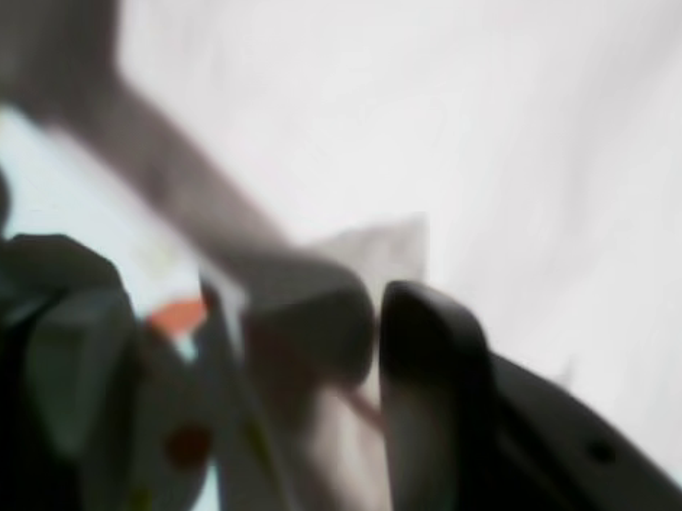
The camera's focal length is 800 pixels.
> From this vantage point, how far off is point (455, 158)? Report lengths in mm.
149 mm
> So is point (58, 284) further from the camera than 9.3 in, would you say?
nope
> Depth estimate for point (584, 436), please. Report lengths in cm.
8.2 cm
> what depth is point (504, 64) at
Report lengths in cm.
14.8 cm
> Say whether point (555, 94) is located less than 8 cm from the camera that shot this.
nope
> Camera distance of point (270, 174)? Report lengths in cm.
13.0 cm
